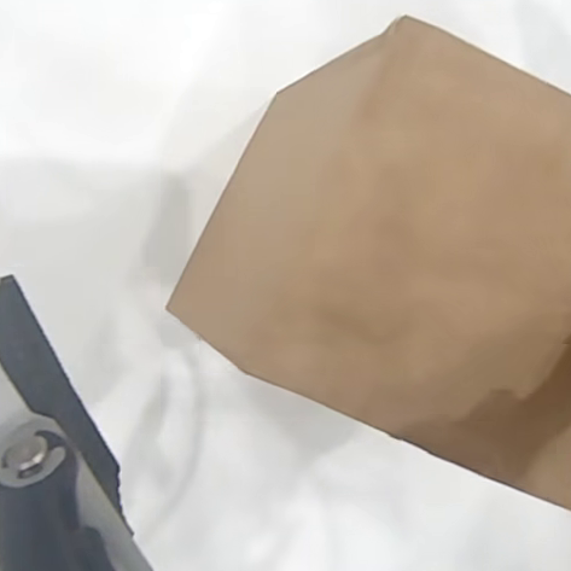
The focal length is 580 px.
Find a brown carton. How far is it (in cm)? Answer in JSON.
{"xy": [441, 278], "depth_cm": 11.3}
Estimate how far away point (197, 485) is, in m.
0.187
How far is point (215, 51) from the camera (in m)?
0.173
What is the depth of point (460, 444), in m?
0.115
